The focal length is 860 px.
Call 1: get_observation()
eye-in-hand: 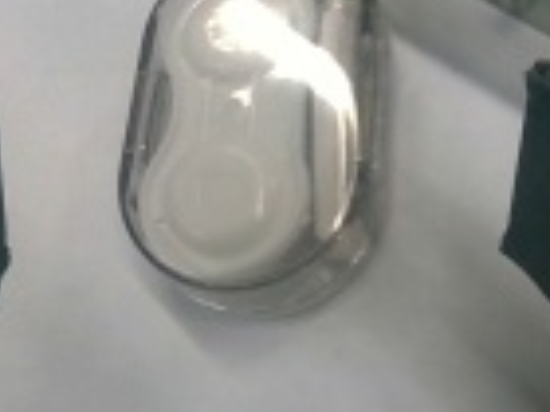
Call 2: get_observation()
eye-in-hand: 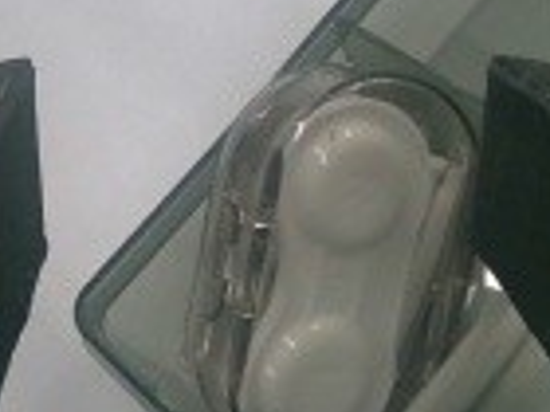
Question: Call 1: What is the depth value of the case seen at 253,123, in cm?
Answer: ~13.2 cm

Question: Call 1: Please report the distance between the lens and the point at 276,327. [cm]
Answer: ~13.7 cm

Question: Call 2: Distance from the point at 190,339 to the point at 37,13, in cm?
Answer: ~11.1 cm

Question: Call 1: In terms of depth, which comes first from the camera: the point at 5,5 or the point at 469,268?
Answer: the point at 469,268

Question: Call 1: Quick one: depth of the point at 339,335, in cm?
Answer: ~13.4 cm

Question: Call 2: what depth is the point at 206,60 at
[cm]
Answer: ~19.0 cm

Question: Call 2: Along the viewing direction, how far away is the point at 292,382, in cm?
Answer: ~12.8 cm

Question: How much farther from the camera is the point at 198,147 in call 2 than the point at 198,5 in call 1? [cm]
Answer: 4.0 cm

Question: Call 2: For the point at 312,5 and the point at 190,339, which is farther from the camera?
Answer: the point at 312,5

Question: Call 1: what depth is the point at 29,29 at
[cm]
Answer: ~17.5 cm

